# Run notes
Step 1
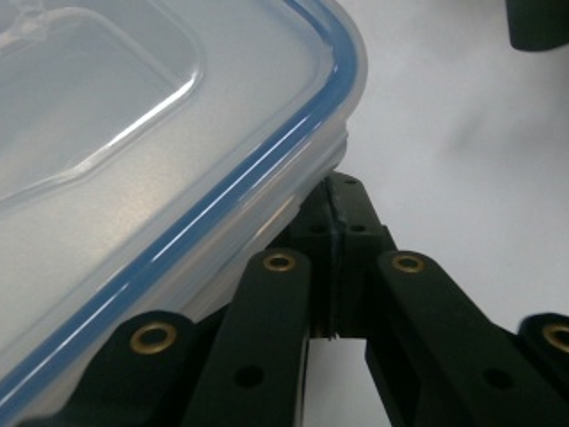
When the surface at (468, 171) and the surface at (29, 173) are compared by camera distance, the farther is the surface at (468, 171).
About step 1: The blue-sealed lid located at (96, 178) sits 0.114 metres from the camera.
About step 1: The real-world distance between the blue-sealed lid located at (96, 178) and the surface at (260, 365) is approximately 0.085 metres.
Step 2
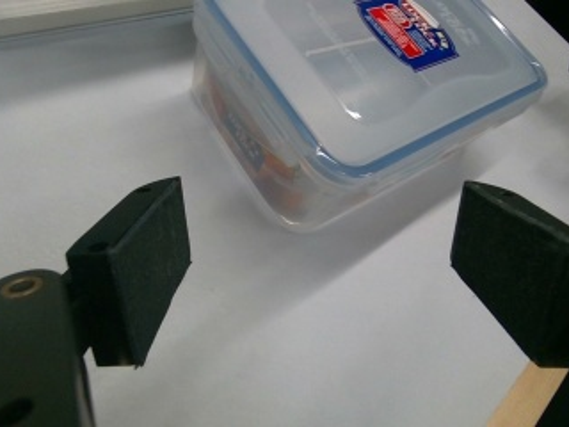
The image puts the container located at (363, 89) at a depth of 0.169 metres.
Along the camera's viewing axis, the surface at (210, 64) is 0.189 metres out.
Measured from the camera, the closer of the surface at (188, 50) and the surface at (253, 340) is the surface at (253, 340).
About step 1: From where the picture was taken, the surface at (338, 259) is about 0.086 metres away.
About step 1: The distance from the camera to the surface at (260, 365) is 0.054 metres.
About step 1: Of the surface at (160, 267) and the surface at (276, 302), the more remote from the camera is the surface at (160, 267).
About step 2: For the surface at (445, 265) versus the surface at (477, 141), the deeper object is the surface at (477, 141).
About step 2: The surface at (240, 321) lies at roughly 0.175 metres from the camera.
